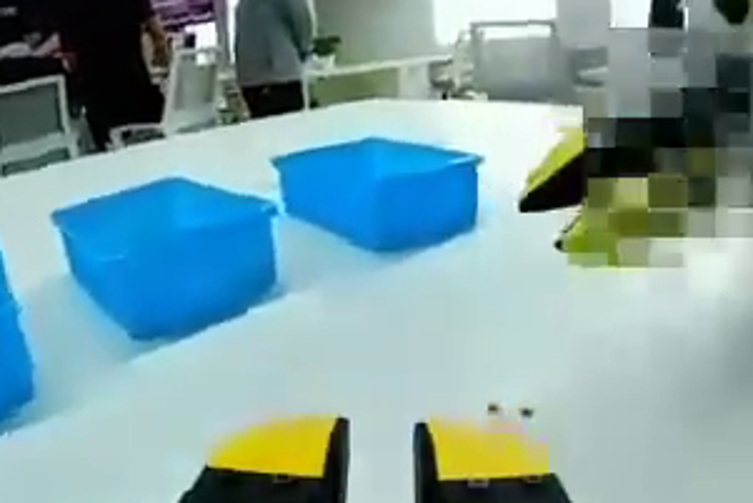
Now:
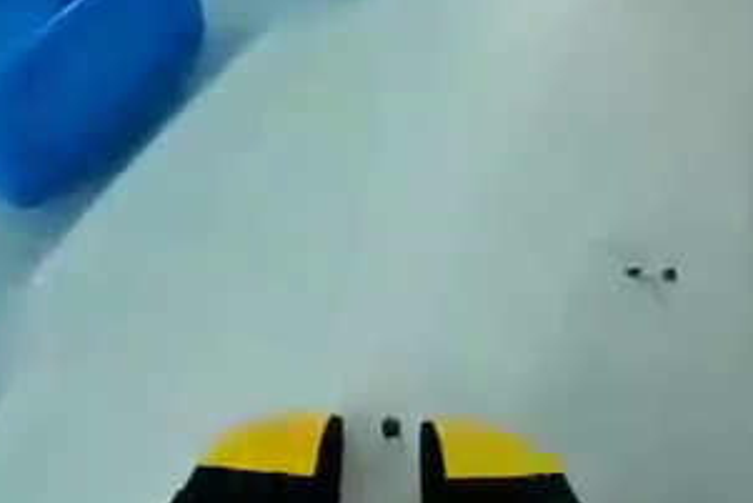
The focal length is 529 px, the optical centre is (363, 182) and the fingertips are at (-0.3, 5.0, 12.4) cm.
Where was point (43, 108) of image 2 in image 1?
[161, 280]
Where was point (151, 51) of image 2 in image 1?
[236, 272]
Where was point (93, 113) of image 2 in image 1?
[193, 295]
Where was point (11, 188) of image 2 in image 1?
[130, 323]
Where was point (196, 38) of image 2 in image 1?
[269, 275]
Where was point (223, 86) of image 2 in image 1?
[276, 302]
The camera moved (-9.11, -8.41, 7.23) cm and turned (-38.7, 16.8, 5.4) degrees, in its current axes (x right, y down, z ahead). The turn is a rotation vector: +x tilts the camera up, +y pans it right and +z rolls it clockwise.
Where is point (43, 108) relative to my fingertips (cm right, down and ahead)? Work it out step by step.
Same point in image 1: (161, 280)
Lens distortion: too large to triangulate
Depth ≈ 14.2 cm
Right of the camera ≈ -10.0 cm
Down from the camera ≈ -2.3 cm
Offset = (right, down, depth) - fingertips = (-10.0, -2.3, 14.2) - (-0.3, 5.0, 12.4) = (-9.7, -7.3, 1.8) cm
Would closing now pinch that exact spot? no
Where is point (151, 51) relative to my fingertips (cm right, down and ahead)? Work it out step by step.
Same point in image 1: (236, 272)
Lens distortion: too large to triangulate
Depth ≈ 17.8 cm
Right of the camera ≈ -7.8 cm
Down from the camera ≈ -4.8 cm
Offset = (right, down, depth) - fingertips = (-7.8, -4.8, 17.8) - (-0.3, 5.0, 12.4) = (-7.5, -9.8, 5.4) cm
Would closing now pinch that exact spot? no
